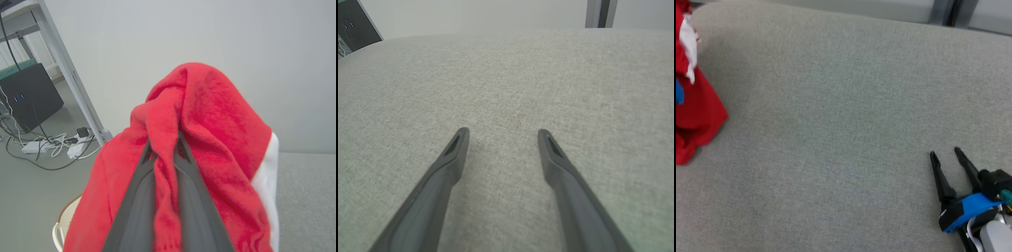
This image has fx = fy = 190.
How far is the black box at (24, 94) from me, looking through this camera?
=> 1293 mm
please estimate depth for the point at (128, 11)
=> 496 mm
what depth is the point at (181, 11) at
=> 460 mm
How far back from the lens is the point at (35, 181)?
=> 950 mm
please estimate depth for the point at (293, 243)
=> 226 mm
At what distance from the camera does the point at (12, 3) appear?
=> 634 mm
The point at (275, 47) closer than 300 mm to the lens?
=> no
